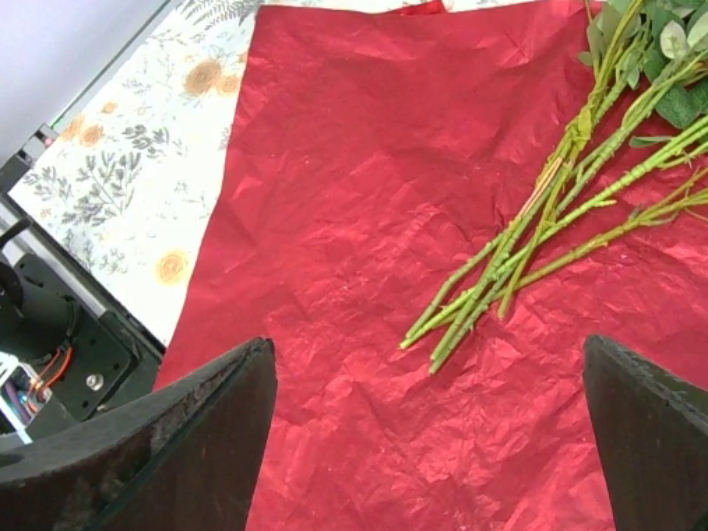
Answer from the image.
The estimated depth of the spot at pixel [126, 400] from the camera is 0.54 m.
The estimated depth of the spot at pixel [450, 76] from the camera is 0.54 m.
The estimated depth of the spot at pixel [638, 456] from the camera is 0.10 m.
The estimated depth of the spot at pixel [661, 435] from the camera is 0.09 m.
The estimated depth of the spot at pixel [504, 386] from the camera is 0.41 m.
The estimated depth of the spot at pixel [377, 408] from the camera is 0.45 m.
